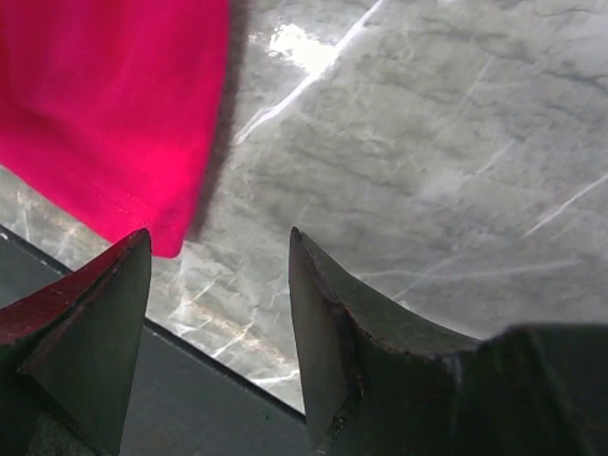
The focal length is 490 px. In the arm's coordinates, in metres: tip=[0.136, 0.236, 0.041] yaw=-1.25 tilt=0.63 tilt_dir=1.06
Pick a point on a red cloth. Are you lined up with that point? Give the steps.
Red cloth: at (61, 11)
Spot straight below the gripper: (260, 201)
Error right in the image ≈ -0.070 m
Error up in the image ≈ 0.063 m
Image right, in the arm's axes = (cos(yaw), sin(yaw)) = (cos(-1.25), sin(-1.25)) = (0.315, -0.949)
Image up, in the arm's axes = (-sin(yaw), cos(yaw)) = (0.949, 0.315)
Move = error right · image right + error up · image up = -0.070 · (0.315, -0.949) + 0.063 · (0.949, 0.315) = (0.038, 0.086) m
Goal = tip + move = (0.136, 0.236) + (0.038, 0.086) = (0.174, 0.322) m
Length of the move = √(0.038² + 0.086²) = 0.094 m
Lined up (within 0.02 m)? 0.094 ≥ 0.02, so no
